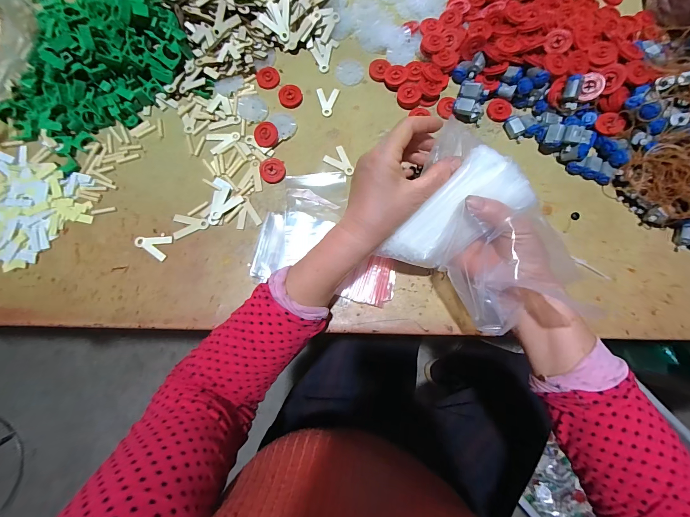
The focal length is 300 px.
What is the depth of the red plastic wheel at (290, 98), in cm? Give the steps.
Opposite edges: (278, 96), (302, 96)
Actual size ≈ 3.4 cm
Size in pixels = 302 - 278 = 24 px
Distance from the camera = focal length × actual size / size in pixels = 300 × 3.4 / 24 = 42.5 cm
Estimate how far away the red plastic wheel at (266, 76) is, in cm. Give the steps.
Opposite edges: (255, 78), (280, 78)
Actual size ≈ 3.5 cm
Size in pixels = 280 - 255 = 25 px
Distance from the camera = focal length × actual size / size in pixels = 300 × 3.5 / 25 = 42.0 cm
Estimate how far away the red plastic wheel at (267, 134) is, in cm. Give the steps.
Opposite edges: (266, 121), (266, 148)
Actual size ≈ 3.6 cm
Size in pixels = 148 - 121 = 27 px
Distance from the camera = focal length × actual size / size in pixels = 300 × 3.6 / 27 = 40.0 cm
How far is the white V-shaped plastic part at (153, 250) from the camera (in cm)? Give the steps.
Opposite edges: (133, 242), (172, 242)
Actual size ≈ 4.8 cm
Size in pixels = 172 - 133 = 39 px
Distance from the camera = focal length × actual size / size in pixels = 300 × 4.8 / 39 = 36.9 cm
